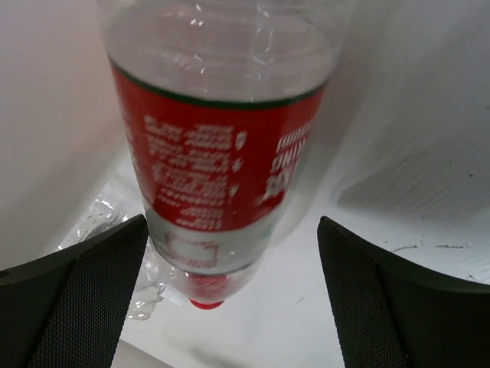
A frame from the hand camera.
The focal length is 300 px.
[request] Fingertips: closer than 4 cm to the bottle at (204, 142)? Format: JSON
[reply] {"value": false}
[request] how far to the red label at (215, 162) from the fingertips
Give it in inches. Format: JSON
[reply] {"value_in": 2.7}
